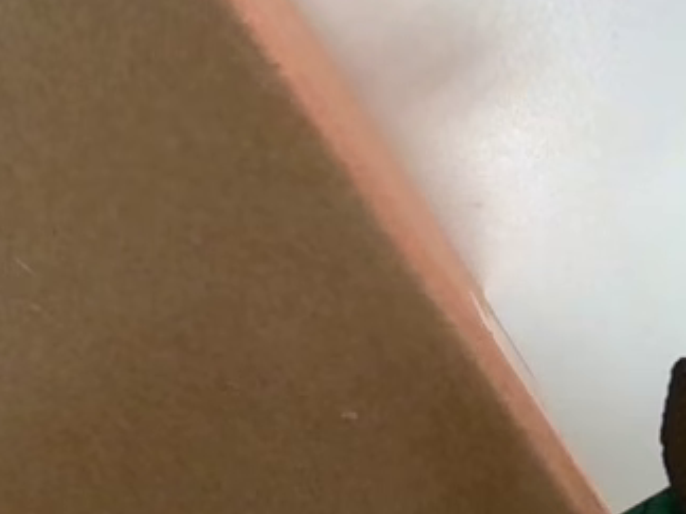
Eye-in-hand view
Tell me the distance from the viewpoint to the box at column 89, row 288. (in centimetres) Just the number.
8.0
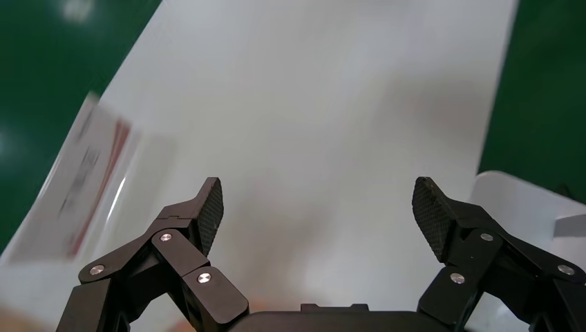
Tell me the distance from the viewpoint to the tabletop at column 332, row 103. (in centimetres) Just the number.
45.2
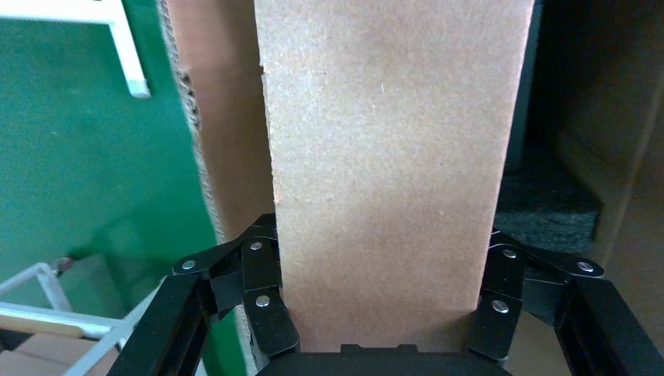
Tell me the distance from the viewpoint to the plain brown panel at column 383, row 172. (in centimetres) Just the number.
8.5
